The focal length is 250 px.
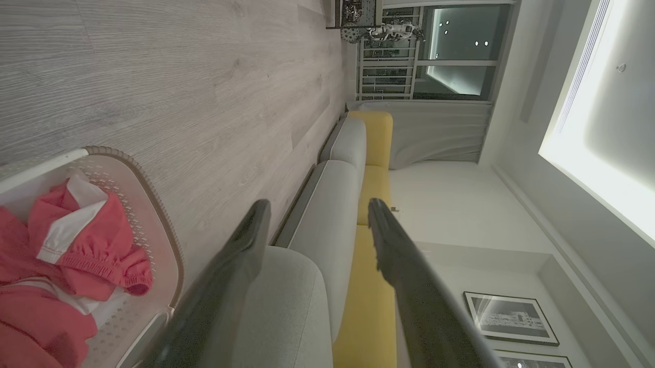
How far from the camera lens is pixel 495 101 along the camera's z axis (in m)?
3.48

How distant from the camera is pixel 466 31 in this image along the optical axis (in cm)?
347.1

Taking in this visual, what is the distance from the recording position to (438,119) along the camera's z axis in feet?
12.13

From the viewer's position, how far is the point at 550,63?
2.89 meters

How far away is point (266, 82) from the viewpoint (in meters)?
1.06

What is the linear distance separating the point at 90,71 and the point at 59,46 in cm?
5.3

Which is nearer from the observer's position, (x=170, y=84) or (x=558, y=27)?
(x=170, y=84)

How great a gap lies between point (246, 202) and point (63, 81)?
2.162 ft

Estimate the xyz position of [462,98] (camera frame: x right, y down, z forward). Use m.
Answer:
(2.133, -1.179, 3.822)

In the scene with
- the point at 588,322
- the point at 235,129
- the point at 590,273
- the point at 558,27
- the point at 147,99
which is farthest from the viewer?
the point at 558,27

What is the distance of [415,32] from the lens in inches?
118.42

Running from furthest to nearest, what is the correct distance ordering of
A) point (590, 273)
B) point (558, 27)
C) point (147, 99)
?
point (558, 27) > point (590, 273) > point (147, 99)

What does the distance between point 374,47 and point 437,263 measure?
3.08m

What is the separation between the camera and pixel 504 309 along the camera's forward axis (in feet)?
6.74

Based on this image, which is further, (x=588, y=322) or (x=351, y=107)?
(x=351, y=107)

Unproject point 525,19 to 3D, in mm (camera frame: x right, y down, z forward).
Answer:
(2493, -1940, 2959)

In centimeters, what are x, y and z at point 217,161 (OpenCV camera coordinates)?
(-32.9, -4.2, 76.3)

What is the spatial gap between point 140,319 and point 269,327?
10.38 inches

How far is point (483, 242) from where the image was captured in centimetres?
241.1

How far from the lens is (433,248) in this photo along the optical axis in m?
2.44

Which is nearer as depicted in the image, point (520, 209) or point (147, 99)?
point (147, 99)

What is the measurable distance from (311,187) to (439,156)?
2933mm

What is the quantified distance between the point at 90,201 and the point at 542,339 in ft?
9.28
